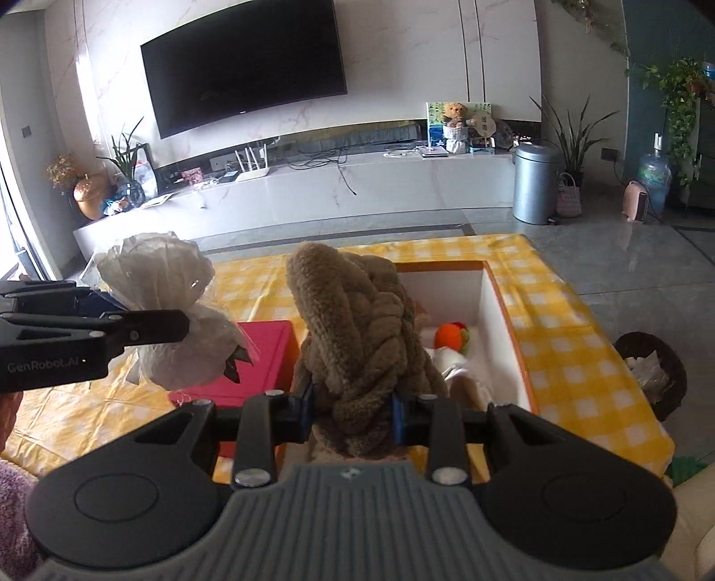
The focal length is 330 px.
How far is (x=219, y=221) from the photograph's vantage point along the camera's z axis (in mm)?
1885

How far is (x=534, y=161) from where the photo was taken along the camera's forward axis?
1.373 m

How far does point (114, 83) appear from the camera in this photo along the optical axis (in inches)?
57.70

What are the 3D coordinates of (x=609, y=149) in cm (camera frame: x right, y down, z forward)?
(176.3, -105.1, 162.7)

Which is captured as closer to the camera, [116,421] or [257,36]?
[116,421]

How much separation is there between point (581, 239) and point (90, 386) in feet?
6.286

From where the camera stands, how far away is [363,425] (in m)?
0.111

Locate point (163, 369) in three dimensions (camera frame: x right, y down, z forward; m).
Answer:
(-0.104, 0.037, 0.160)

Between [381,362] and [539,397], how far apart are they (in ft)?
1.115

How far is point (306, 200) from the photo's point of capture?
1790 mm

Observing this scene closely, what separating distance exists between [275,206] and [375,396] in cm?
185.7

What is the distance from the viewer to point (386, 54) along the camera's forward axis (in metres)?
1.469

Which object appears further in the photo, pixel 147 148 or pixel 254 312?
pixel 147 148

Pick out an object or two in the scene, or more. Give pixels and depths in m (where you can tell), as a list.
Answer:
- dark wicker basket [657,371]
- brown fuzzy knotted plush [353,322]: 0.114 m
- bag [182,359]: 0.163 m
- red flat box [264,358]
- orange plush toy [452,335]: 0.418 m
- open white box [492,322]: 0.383 m

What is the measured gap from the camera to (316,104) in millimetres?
1675

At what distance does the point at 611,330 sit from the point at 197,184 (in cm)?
230.7

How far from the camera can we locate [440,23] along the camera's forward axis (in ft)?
4.347

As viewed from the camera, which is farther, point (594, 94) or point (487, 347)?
point (594, 94)
